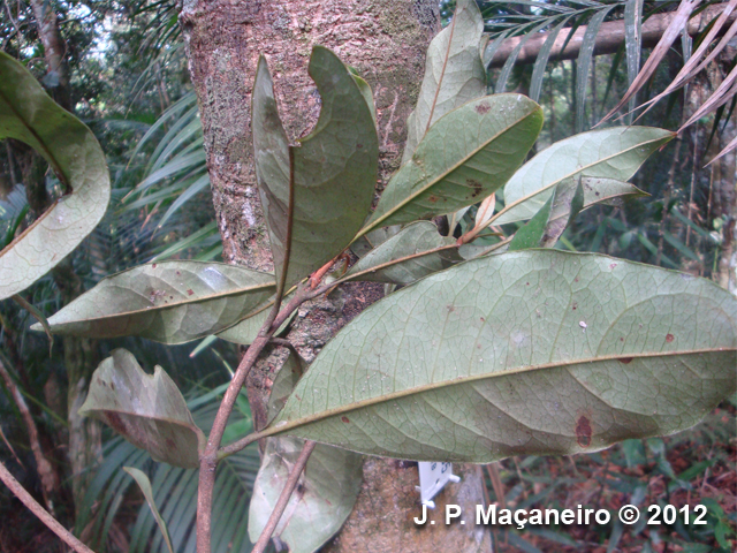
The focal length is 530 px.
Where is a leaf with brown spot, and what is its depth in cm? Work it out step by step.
Location: (165, 301)
Endpoints: (31, 328), (275, 287)
Apparent size = sqrt((275 - 31)**2 + (328 - 287)**2) = 247 px
True size ~ 13.0 cm
Distance from the camera = focal length * true size / apparent size = 530 * 13.0 / 247 = 27.9 cm
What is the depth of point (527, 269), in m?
0.213
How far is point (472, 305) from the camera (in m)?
0.219
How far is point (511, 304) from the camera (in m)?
0.214
